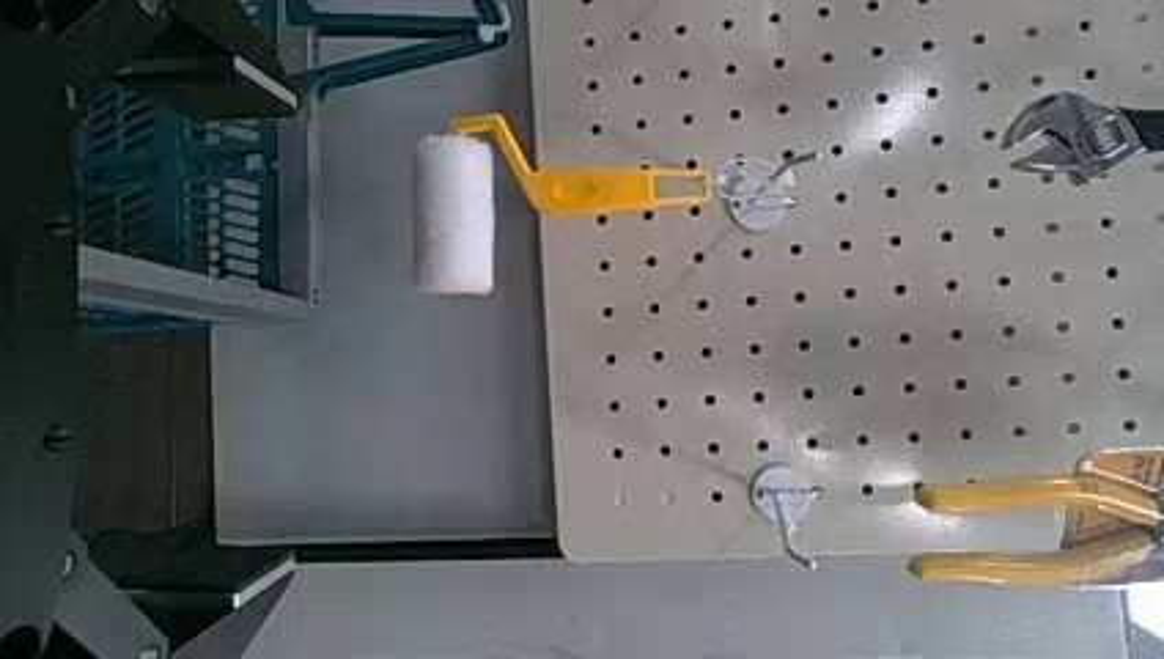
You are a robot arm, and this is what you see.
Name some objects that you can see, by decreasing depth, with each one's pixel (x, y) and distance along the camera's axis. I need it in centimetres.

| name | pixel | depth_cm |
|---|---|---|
| white pegboard | [929, 308] | 34.7 |
| yellow paint roller | [454, 171] | 30.1 |
| yellow handled pliers | [1102, 558] | 25.7 |

